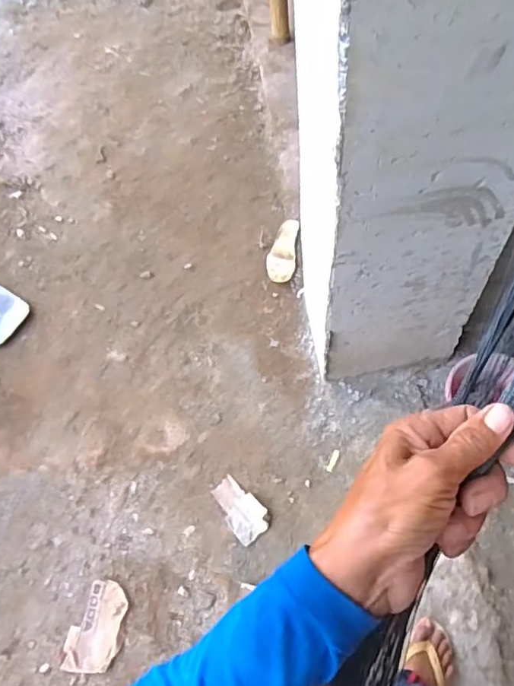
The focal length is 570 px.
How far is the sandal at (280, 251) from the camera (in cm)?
176.0
